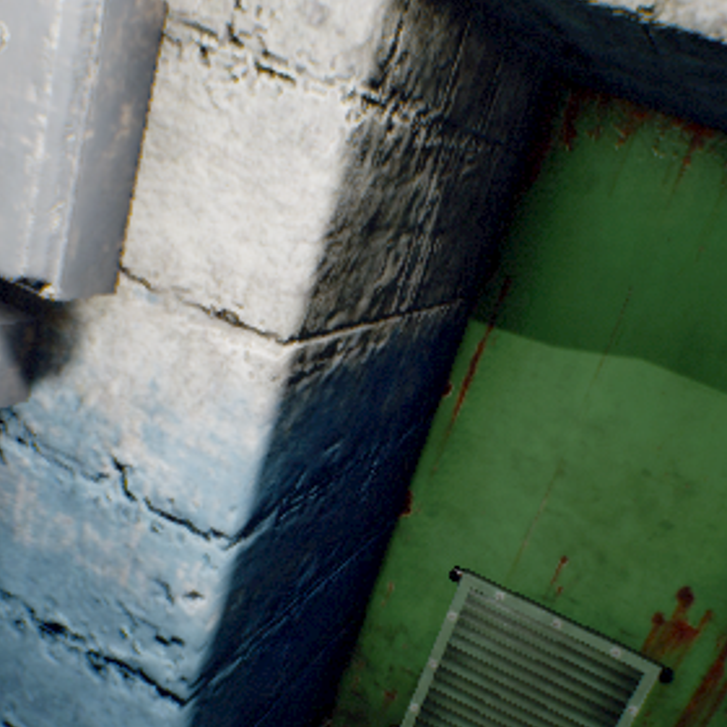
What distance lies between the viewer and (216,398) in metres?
1.27

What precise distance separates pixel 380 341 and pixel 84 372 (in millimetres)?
534

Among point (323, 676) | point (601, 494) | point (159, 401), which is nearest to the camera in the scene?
point (159, 401)

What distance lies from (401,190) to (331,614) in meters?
1.15

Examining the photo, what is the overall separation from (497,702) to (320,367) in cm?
141

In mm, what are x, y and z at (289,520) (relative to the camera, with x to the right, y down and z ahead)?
(-133, 298, 1517)

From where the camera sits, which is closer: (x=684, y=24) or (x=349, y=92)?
(x=684, y=24)

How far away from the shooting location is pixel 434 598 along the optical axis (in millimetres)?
2329

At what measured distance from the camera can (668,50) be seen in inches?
44.4

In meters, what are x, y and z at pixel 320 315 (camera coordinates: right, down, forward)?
(-0.06, -0.06, 1.29)

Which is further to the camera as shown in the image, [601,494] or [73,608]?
[601,494]

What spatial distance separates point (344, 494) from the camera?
1.77 m

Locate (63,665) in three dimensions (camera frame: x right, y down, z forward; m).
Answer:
(-0.55, 0.56, 1.49)

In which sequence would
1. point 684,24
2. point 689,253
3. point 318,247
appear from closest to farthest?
point 684,24 → point 318,247 → point 689,253

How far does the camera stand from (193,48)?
3.92ft

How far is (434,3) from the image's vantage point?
4.09 ft

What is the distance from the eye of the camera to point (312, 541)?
5.56 ft

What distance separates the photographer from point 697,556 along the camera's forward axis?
202cm

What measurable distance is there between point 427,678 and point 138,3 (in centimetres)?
189

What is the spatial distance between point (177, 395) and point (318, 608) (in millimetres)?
860

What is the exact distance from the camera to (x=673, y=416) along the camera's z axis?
200 centimetres

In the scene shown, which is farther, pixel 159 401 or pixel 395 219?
pixel 395 219

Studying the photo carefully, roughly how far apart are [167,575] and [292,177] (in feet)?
2.19
